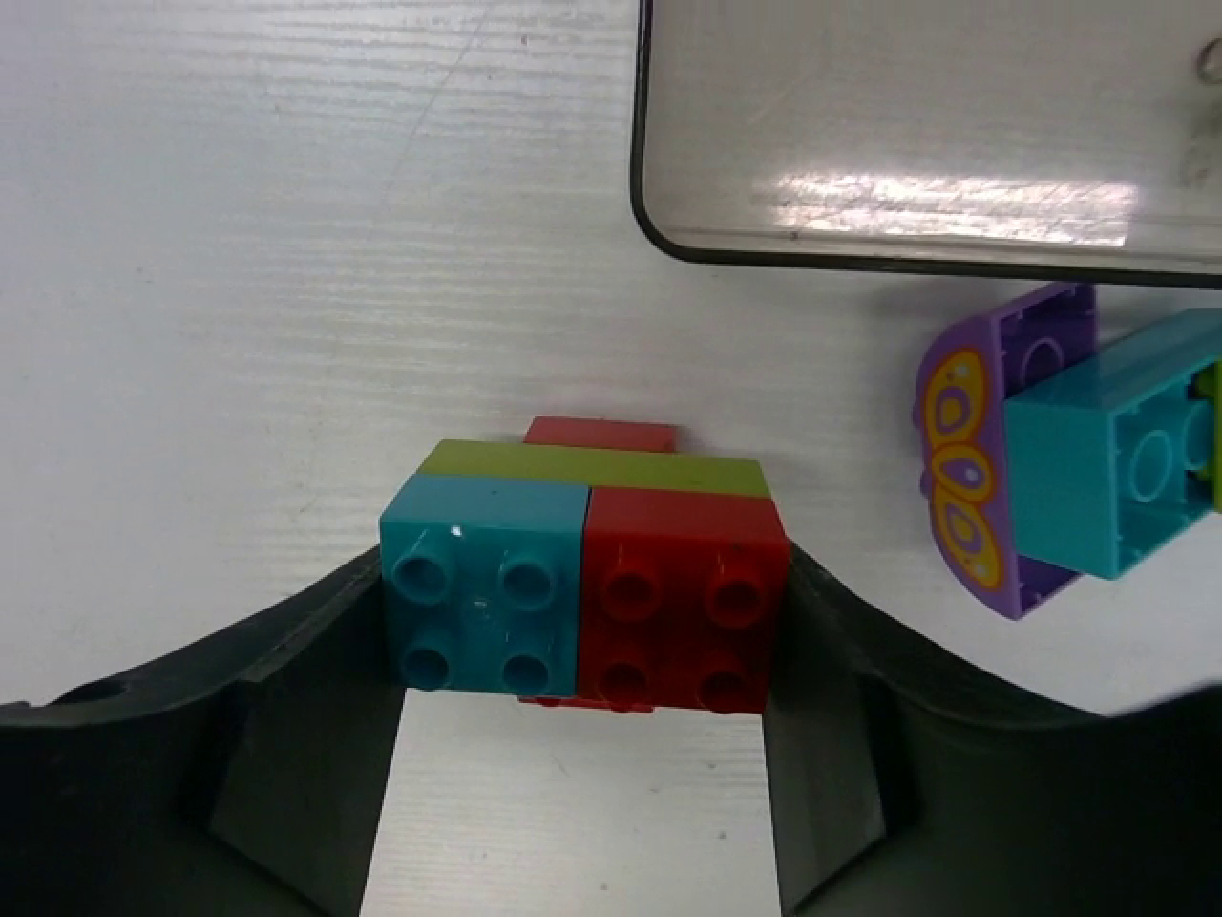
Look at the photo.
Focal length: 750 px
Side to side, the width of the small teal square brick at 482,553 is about 31 millimeters.
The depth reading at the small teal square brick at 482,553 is 115 millimeters.
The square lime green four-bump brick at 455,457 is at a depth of 138 millimeters.
